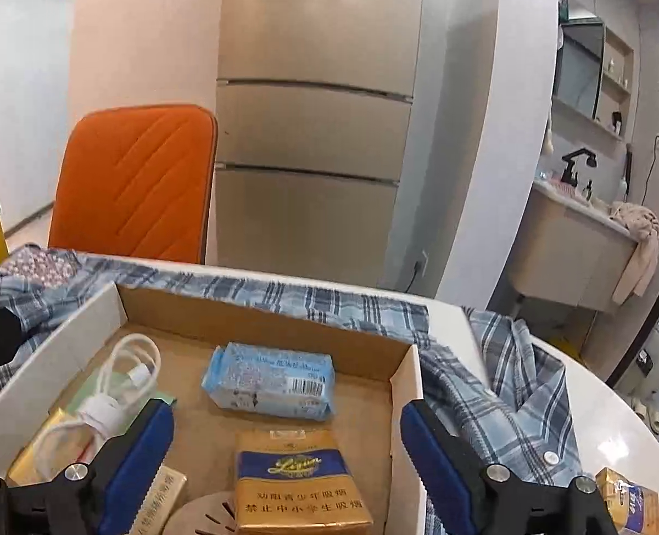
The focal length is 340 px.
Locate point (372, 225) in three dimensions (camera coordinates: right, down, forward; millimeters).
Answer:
(123, -123, 966)

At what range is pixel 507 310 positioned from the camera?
1.632m

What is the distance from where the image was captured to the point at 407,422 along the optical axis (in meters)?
0.099

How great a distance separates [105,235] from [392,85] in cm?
74.9

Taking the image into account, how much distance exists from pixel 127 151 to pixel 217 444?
42.6 cm

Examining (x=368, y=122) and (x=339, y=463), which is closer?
(x=339, y=463)

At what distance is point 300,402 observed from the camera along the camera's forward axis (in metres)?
0.191

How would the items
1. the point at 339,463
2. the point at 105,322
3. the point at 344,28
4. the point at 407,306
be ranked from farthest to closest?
the point at 344,28 → the point at 407,306 → the point at 105,322 → the point at 339,463

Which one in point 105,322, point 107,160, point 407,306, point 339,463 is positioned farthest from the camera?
point 107,160

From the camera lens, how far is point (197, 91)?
1.195m

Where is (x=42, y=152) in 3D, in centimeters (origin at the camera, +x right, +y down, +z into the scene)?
(-241.3, -112.9, 201.0)

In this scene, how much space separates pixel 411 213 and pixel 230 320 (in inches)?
54.26

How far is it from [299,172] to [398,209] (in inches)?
28.55

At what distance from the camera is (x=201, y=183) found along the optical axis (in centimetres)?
38.3

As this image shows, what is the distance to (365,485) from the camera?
165 mm

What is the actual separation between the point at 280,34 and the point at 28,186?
2698 mm

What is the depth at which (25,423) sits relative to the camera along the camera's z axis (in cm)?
12.8

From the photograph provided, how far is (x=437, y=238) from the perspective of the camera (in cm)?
122.8

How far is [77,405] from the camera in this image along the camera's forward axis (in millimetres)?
158

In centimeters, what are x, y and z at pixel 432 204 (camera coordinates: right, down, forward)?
(41.8, -25.8, 130.8)

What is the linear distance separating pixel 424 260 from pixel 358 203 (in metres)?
0.517

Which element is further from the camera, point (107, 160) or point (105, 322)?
point (107, 160)
